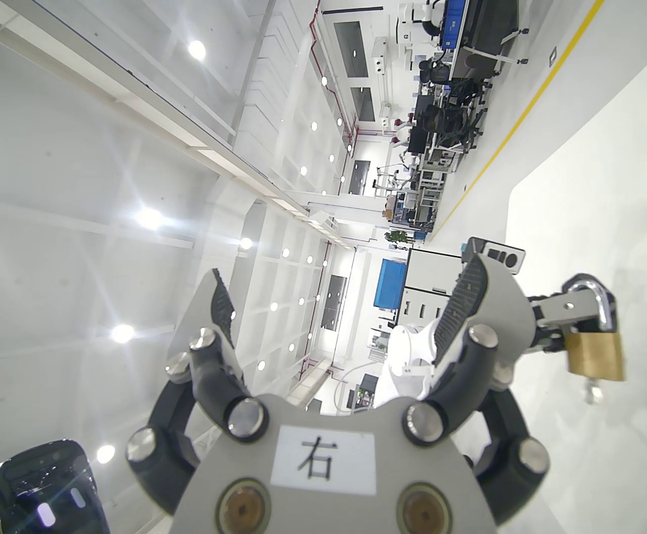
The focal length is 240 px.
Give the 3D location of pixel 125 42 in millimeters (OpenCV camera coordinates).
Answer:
(-1996, -2101, 2159)

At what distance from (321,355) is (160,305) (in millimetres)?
4034

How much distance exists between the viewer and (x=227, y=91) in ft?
11.02

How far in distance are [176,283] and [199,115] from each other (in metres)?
2.17

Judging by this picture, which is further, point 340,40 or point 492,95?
point 340,40

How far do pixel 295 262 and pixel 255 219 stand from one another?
1626mm

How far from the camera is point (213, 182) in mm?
3423

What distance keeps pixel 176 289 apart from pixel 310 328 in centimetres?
361.8

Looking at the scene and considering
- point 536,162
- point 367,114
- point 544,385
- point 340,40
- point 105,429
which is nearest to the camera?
point 544,385

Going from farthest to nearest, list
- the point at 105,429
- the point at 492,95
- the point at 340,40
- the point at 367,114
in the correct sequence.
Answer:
the point at 367,114
the point at 340,40
the point at 492,95
the point at 105,429

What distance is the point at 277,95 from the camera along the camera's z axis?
152.80 inches

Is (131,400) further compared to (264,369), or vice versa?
(264,369)

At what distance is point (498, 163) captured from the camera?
2.68 meters

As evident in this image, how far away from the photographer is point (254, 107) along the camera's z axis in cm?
348.2

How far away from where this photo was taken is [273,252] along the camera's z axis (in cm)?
462.7

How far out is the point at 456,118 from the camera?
3655 millimetres

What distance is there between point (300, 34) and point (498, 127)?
3.54m

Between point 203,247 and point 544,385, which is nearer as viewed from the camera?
point 544,385

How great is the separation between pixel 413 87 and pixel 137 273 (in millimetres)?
5900

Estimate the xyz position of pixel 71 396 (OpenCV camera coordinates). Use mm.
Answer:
(-2520, 1419, 2129)

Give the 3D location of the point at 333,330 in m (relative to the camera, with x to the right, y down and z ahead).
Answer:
(0.227, 1.867, 5.910)

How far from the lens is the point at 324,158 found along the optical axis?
18.417 feet

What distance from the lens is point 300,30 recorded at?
3.96 m
